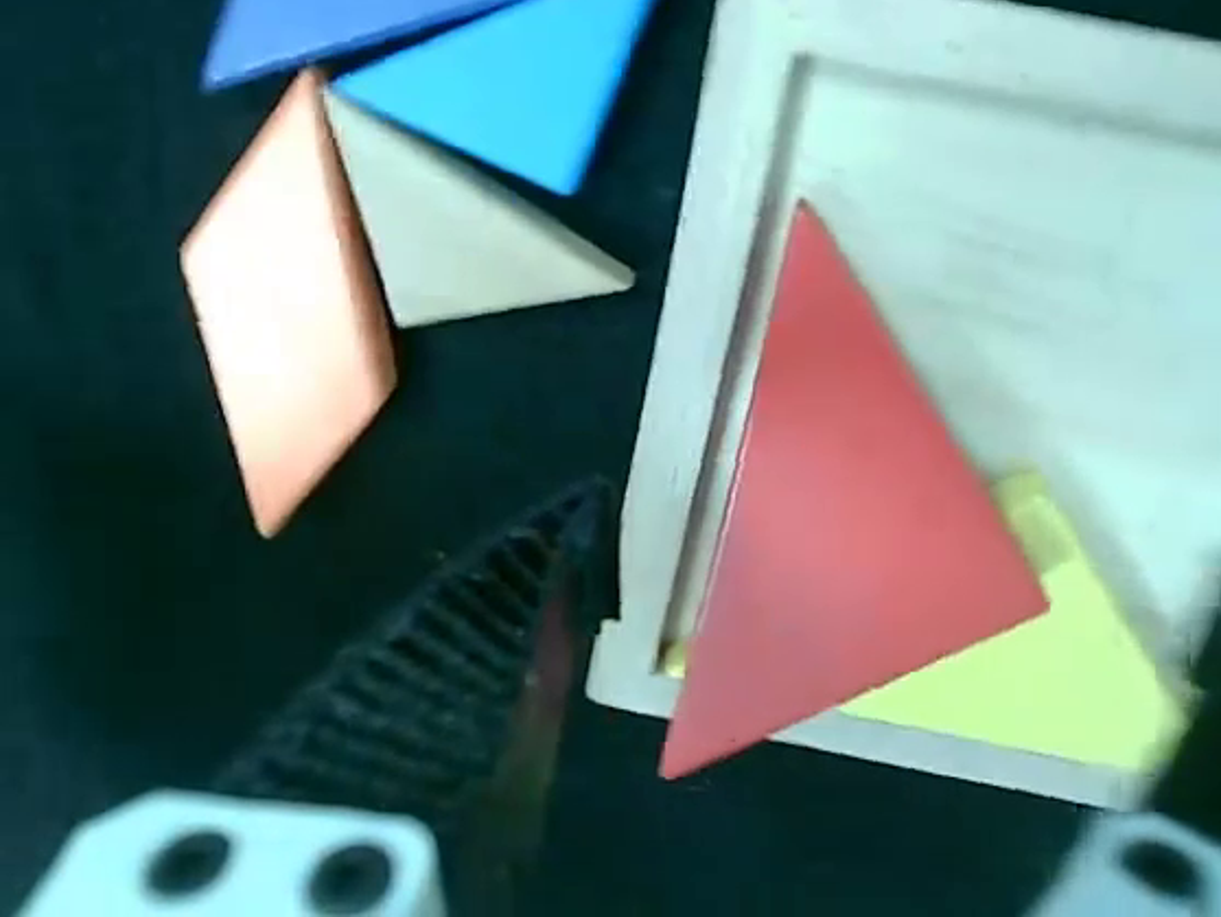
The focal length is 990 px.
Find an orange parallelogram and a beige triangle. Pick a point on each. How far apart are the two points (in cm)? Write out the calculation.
Orange parallelogram: pixel (283, 316), depth ≈ 15.4 cm
Beige triangle: pixel (447, 237), depth ≈ 14.6 cm
Difference across the image ≈ 2.9 cm
Depth difference = 15.4 − 14.6 = 0.8 cm
Distance = √(difference across the image² + depth difference²) = √(2.9² + 0.8²) = 3.0 cm
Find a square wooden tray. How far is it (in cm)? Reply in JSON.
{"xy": [1117, 327], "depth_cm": 14.9}
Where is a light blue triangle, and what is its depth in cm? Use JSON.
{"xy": [526, 64], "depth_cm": 13.7}
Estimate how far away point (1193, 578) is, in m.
0.166
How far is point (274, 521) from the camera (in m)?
0.171
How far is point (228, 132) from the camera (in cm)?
14.9
